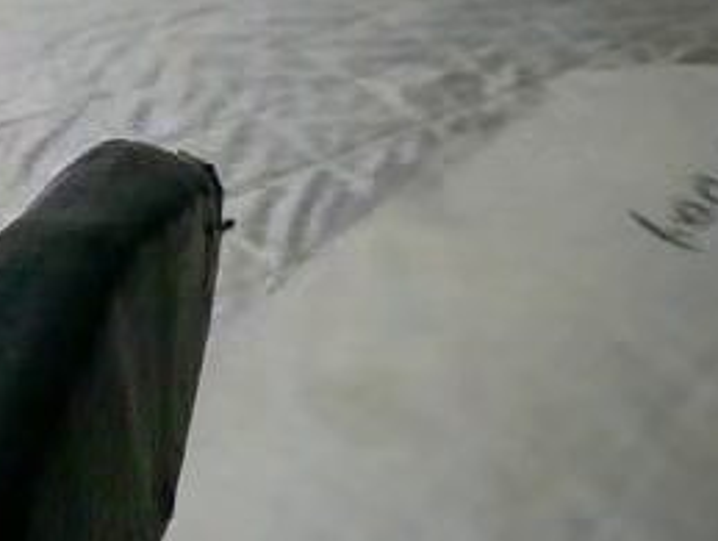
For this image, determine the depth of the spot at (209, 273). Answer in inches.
4.2in
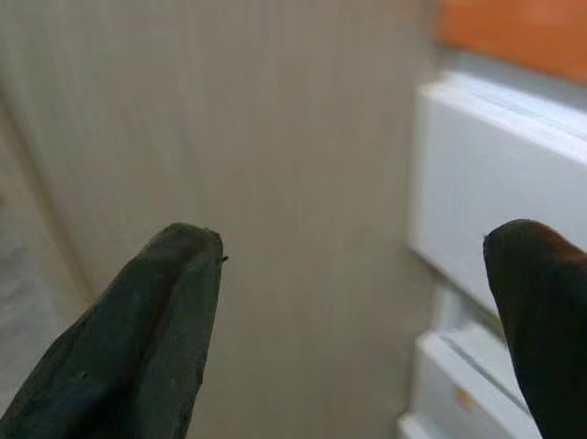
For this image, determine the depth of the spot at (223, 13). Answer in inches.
9.4in
